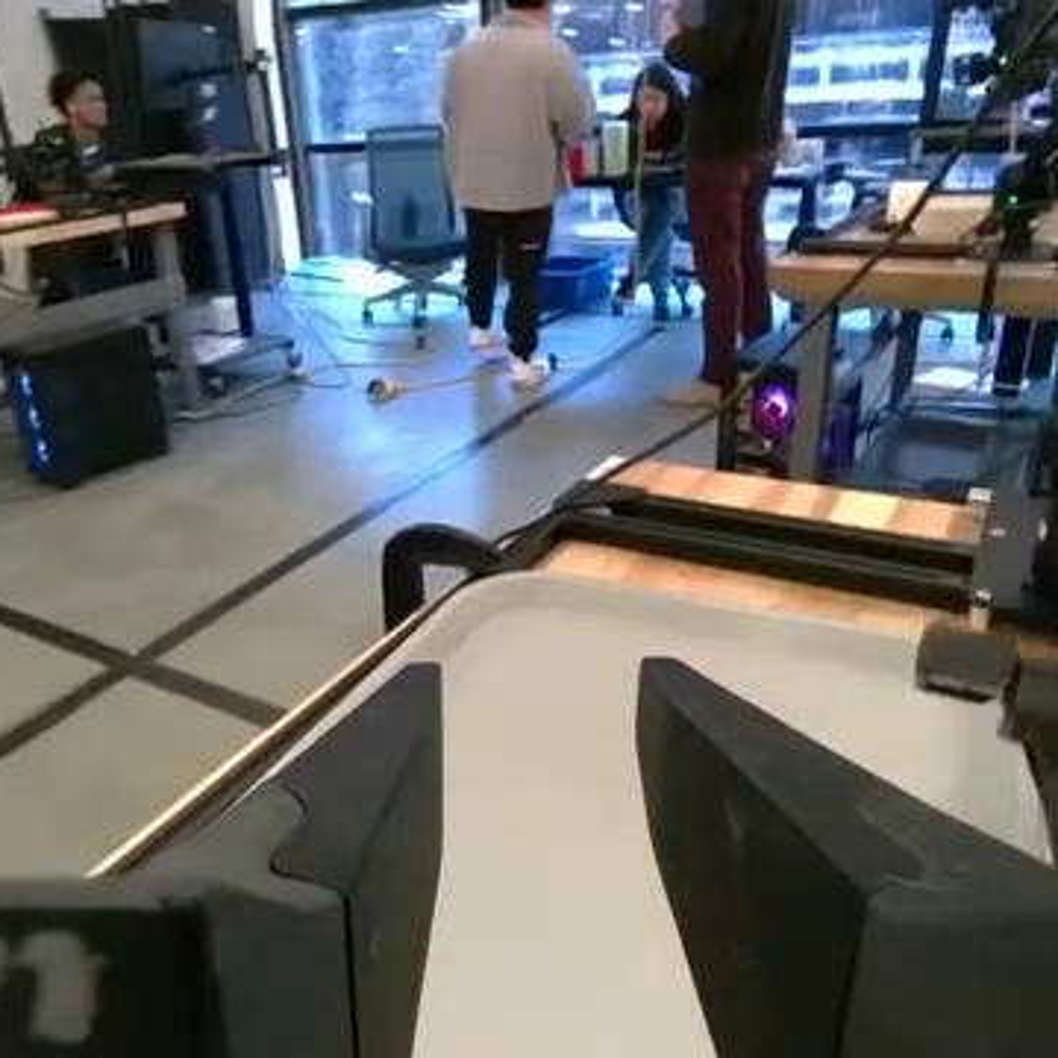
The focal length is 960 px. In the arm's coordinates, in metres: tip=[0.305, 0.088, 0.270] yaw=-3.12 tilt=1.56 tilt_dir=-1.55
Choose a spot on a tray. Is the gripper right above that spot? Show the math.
Tray: pixel (556, 980)
Going straight down, the gripper lands: below the image
Error right in the image ~ 0.022 m
Error up in the image ~ 0.213 m
Image right, in the arm's axes = (cos(yaw), sin(yaw)) = (cos(-3.12), sin(-3.12)) = (-1.000, -0.022)
Image up, in the arm's axes = (-sin(yaw), cos(yaw)) = (0.022, -1.000)
Move = error right * image right + error up * image up = 0.022 * (-1.000, -0.022) + 0.213 * (0.022, -1.000) = (-0.017, -0.213) m
New position = tip + move = (0.305, 0.088) + (-0.017, -0.213) = (0.288, -0.125) m
Length of the move = sqrt((-0.017)**2 + (-0.213)**2) = 0.214 m
Lined up (within 0.02 m)? 0.214 >= 0.02, so no
